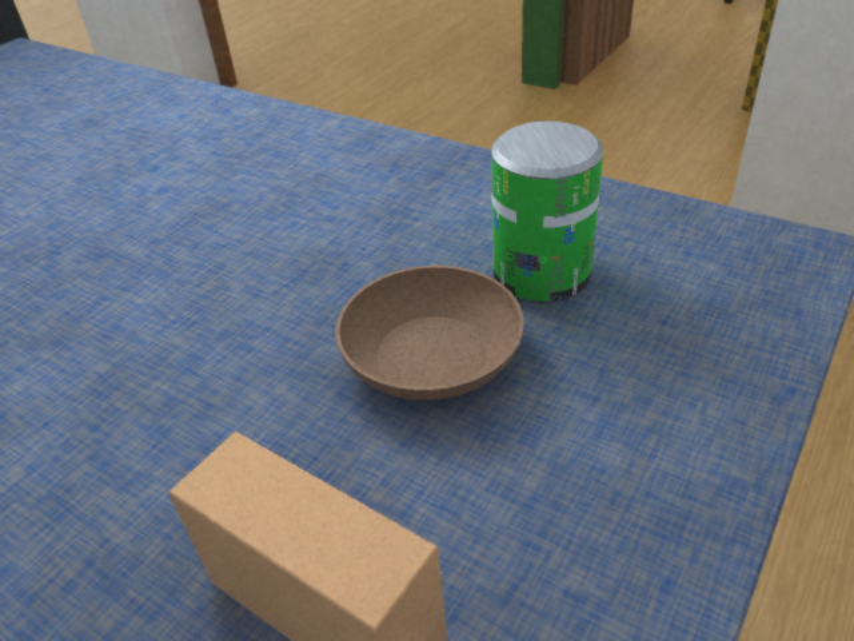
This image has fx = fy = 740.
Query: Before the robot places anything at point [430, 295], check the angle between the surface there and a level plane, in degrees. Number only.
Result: 45
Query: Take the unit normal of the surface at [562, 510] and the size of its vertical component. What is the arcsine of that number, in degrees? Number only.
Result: 90
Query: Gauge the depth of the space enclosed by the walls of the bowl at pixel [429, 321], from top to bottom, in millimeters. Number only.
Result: 28
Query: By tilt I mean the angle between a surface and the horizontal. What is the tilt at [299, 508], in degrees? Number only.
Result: 0
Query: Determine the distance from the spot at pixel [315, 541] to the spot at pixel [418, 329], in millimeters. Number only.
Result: 233
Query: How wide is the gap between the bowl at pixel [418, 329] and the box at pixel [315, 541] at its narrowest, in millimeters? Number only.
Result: 97
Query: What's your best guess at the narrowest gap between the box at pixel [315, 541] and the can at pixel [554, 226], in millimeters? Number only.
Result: 237
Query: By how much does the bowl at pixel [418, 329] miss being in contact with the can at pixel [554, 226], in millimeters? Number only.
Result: 20
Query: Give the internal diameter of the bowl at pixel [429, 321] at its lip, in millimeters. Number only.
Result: 118
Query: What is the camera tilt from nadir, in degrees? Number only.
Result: 49
